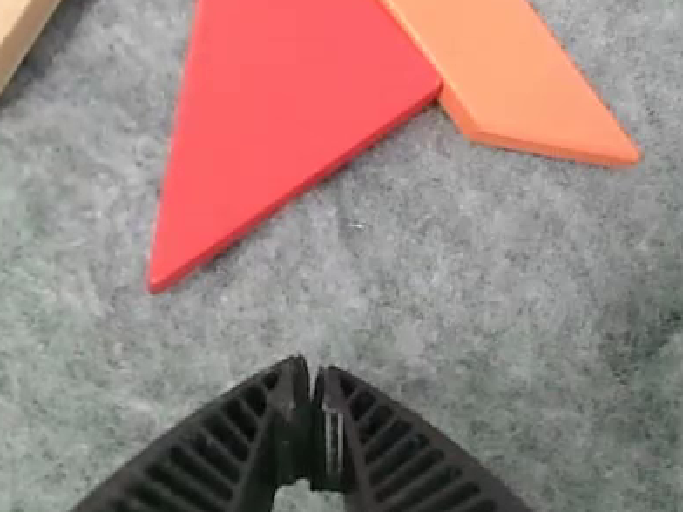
Is the red triangle at <274, 77> nearer than 3 inches to the camera or not? Yes or no? no
The spot at pixel <148, 436> is how far from the camera? Reply in plain English. 5.6 inches, roughly.
Let me know whether the orange parallelogram at <483, 51> is farther from the camera than 10 inches. Yes or no? no
What depth would a depth sensor at the camera report for the spot at pixel <103, 47>? Reply in plain English. Approximately 6.2 inches.
Based on this photo, what's the distance between the red triangle at <274, 77> and the orange parallelogram at <483, 51>? Reply in plain English. ~1.7 inches
I want to know how far the spot at pixel <483, 378> is from the spot at pixel <283, 336>. Reply in plain English. Looks like 1.6 inches.
